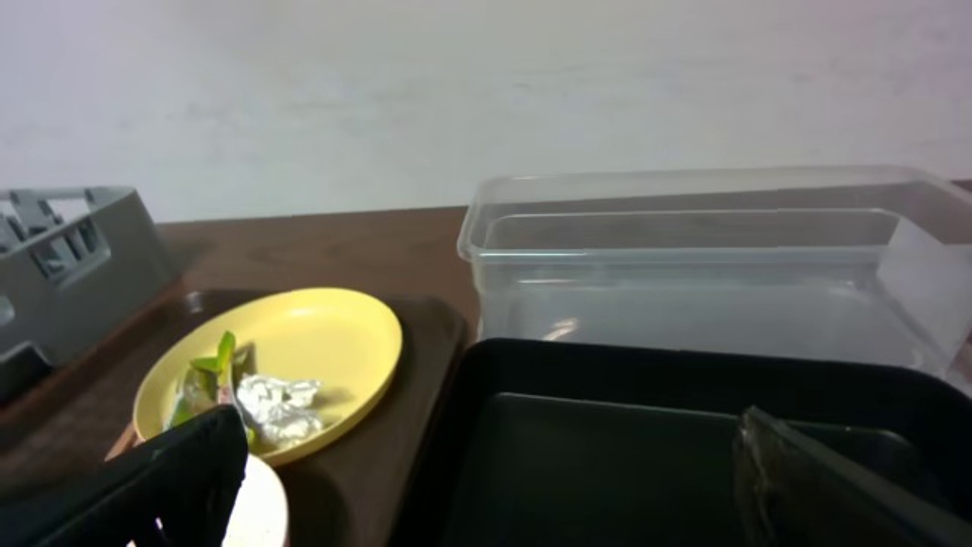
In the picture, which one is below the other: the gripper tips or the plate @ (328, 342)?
the gripper tips
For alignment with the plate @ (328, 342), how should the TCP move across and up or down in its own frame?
12.4 cm to the left, 14.4 cm down
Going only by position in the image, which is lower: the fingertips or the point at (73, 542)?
the point at (73, 542)
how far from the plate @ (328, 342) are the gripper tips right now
32.3 cm
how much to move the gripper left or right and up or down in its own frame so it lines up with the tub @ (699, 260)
12.8 cm to the right, 4.5 cm down
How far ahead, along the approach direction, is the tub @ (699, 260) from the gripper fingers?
19.8 cm
